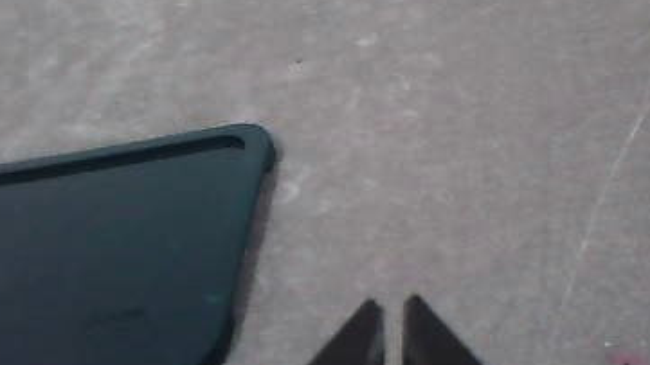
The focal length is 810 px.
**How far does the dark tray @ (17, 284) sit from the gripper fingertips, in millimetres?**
Around 269 millimetres.

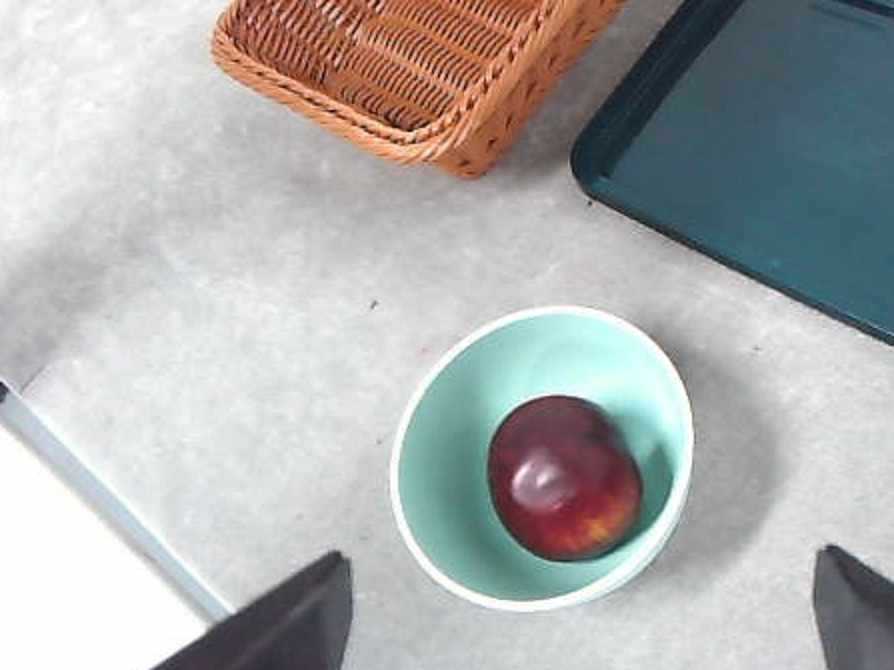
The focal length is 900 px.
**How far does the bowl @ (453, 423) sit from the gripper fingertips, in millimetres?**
Around 275 millimetres.

